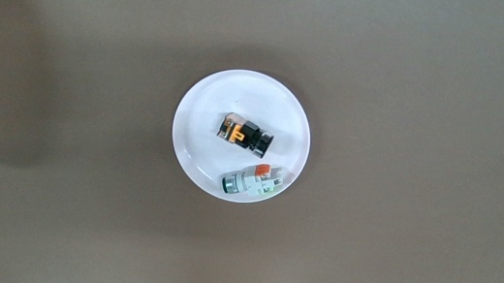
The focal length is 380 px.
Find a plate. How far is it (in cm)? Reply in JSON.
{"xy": [247, 93], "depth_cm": 48.4}
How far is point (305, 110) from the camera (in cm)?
49.5
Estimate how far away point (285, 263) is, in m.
0.595
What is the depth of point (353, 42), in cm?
45.5
